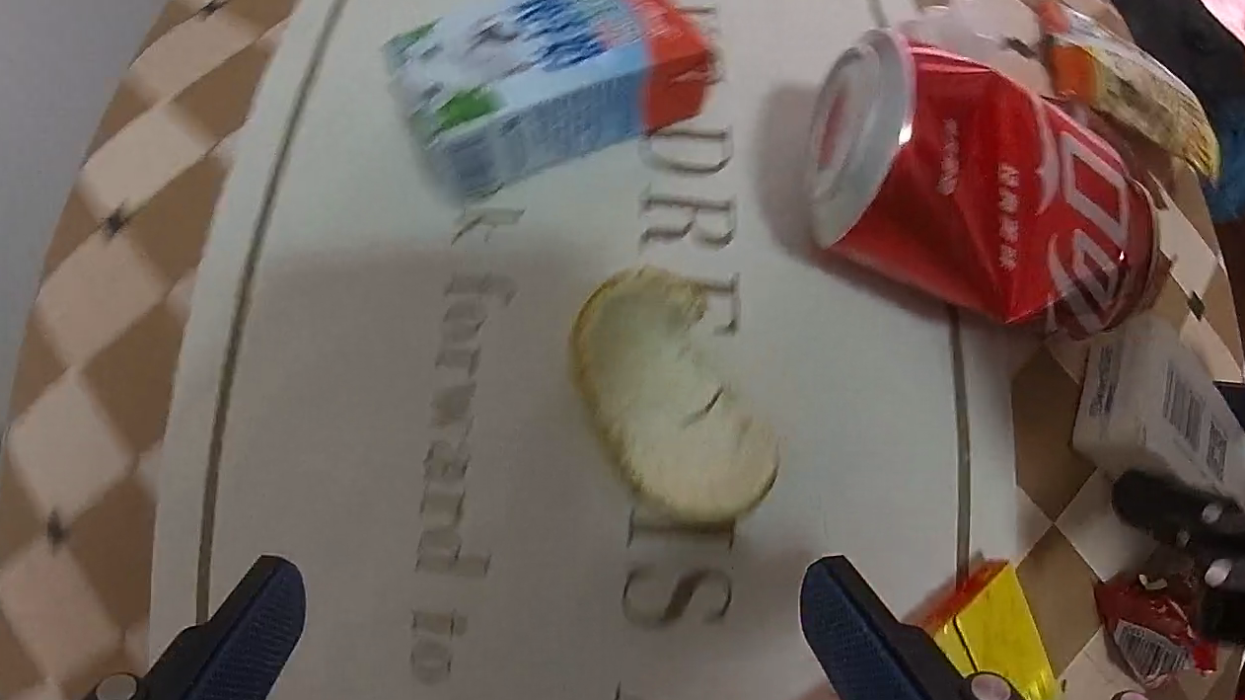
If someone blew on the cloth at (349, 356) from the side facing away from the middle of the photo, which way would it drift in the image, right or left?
right
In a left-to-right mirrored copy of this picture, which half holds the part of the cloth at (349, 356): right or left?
right
